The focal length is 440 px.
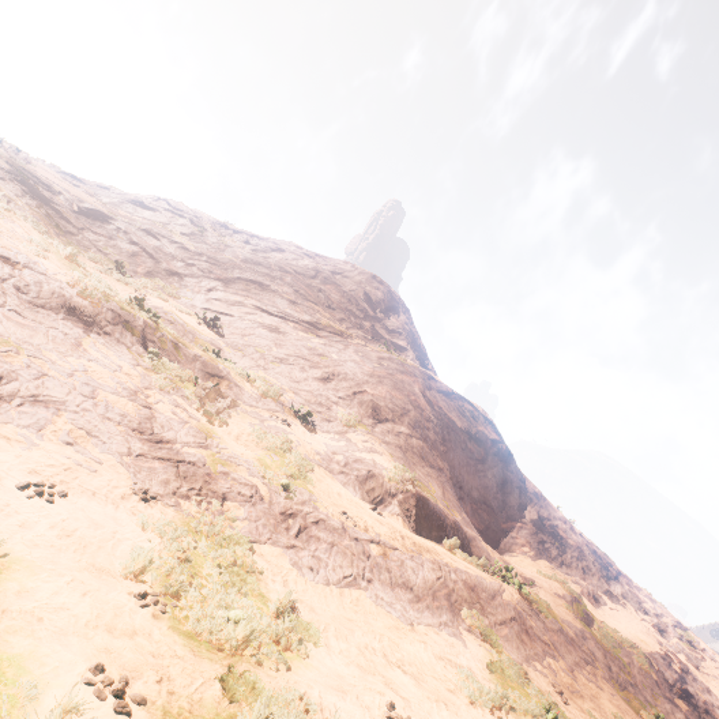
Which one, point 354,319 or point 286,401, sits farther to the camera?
point 354,319

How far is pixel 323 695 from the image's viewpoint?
512 centimetres

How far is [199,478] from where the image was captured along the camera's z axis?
8.61m

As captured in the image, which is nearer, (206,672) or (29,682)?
(29,682)

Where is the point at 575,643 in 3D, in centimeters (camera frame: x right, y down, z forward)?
(668, 886, 1386)

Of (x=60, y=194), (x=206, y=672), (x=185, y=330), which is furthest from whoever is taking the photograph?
(x=60, y=194)

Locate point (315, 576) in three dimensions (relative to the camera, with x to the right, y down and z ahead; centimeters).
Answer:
(-88, 424, 838)

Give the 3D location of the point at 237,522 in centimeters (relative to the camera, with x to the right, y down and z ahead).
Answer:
(-240, 320, 835)

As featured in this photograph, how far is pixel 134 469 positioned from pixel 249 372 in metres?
8.40

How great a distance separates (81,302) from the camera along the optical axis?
34.8 ft

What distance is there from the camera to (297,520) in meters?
9.23

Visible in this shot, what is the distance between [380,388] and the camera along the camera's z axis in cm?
2051

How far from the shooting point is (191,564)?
6204 mm

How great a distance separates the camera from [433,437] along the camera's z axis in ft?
69.2

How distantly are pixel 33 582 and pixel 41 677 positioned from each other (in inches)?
54.1

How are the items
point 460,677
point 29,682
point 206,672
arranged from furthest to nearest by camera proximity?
point 460,677 > point 206,672 > point 29,682

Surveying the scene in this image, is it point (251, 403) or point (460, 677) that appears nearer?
point (460, 677)

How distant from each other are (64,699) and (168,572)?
2530mm

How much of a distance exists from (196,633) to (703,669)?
27.9 metres

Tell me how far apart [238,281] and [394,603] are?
21.2 metres

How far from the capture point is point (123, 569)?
17.2 ft

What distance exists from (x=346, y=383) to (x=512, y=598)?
10213 millimetres

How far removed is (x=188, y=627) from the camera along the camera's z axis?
190 inches
